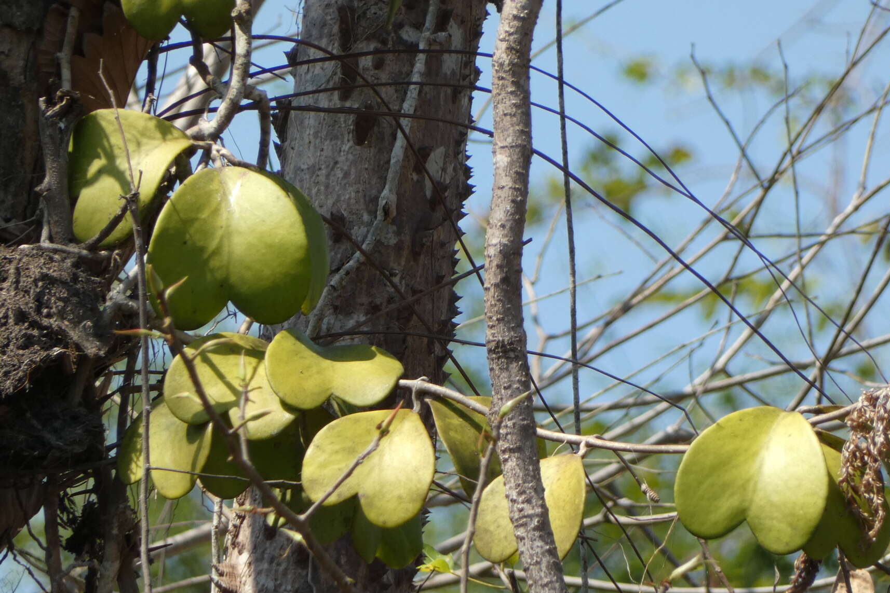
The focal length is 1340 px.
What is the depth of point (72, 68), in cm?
106.7
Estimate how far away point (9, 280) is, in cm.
99.9
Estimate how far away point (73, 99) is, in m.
1.048
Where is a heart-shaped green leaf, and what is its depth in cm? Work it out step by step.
Position in the image: (239, 247)
Opposite edges: (152, 242), (326, 253)
Span in the image = sqrt((326 - 152)^2 + (253 - 242)^2) = 174 px
Real span: about 12.5 cm
Depth = focal length * real span / span in the image = 1340 * 12.5 / 174 = 96.3 cm
